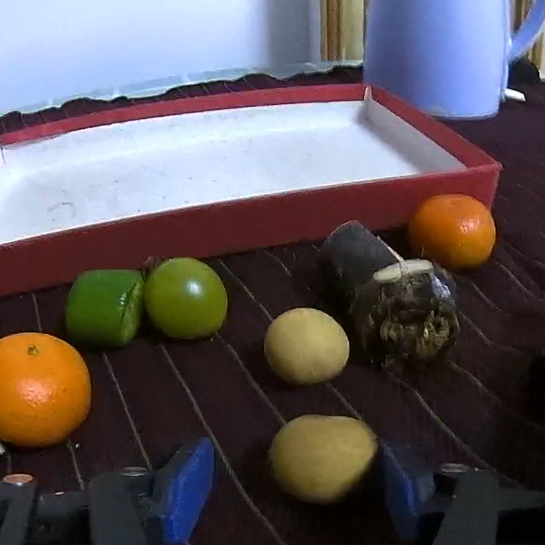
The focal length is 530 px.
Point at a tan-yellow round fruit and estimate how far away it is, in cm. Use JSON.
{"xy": [320, 456], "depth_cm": 14.1}
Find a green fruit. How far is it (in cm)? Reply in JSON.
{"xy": [186, 298], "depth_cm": 20.1}
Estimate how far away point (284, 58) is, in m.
0.864
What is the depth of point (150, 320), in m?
0.223
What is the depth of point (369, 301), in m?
0.189
